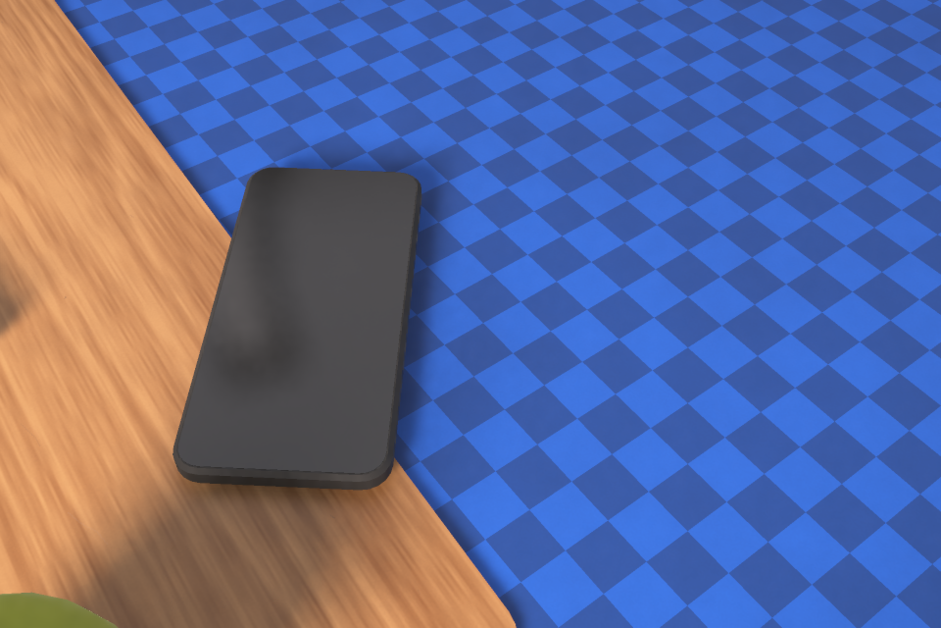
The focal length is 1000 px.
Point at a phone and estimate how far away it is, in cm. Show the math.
Pixel: (306, 335)
Endpoints: (209, 317), (405, 338)
Size in the image = √((405 − 209)² + (338 − 317)²) = 197 px
Actual size ≈ 7.0 cm
Distance = focal length × actual size / size in the image = 1000 × 7.0 / 197 = 35.5 cm
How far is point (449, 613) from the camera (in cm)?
29.1
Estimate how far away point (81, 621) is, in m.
0.230
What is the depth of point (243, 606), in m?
0.291
